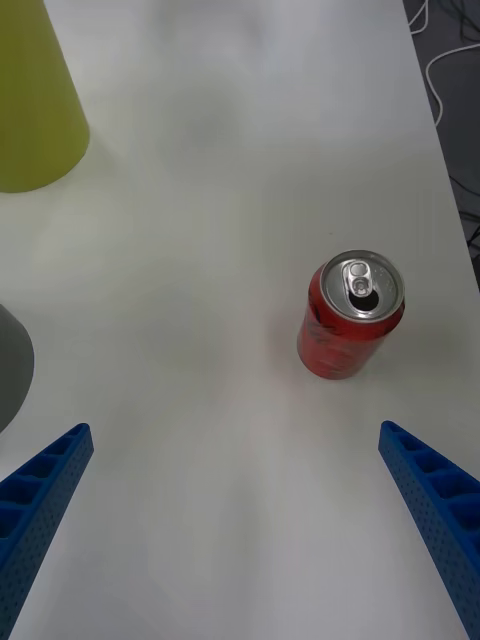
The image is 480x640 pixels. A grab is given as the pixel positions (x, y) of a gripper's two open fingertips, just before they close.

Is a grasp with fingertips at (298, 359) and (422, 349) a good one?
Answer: No

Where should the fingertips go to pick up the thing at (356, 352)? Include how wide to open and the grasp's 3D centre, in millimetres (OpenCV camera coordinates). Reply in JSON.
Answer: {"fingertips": [[294, 286], [409, 333]], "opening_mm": 87, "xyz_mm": [80, -9, 283]}

